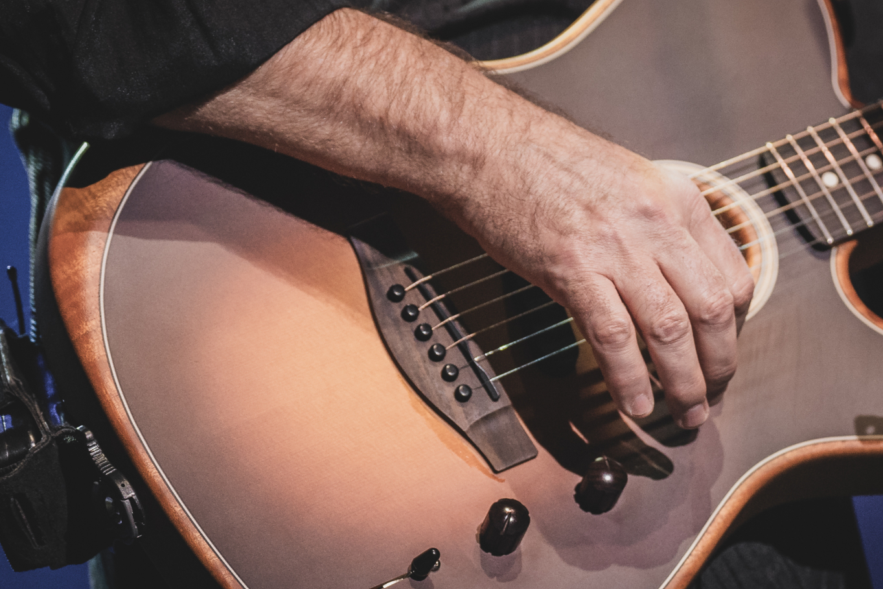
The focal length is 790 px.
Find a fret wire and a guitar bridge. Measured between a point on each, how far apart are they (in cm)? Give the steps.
Fret wire: at (820, 183), depth ≈ 40.1 cm
Guitar bridge: at (440, 359), depth ≈ 33.3 cm
Difference in the image plane ≈ 20.3 cm
Depth difference = 40.1 - 33.3 = 6.8 cm
Straight-line distance = √(difference in the image plane² + depth difference²) = √(20.3² + 6.8²) = 21.4 cm
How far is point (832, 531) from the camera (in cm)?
46.8
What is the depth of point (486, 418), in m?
0.330
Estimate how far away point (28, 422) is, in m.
0.292
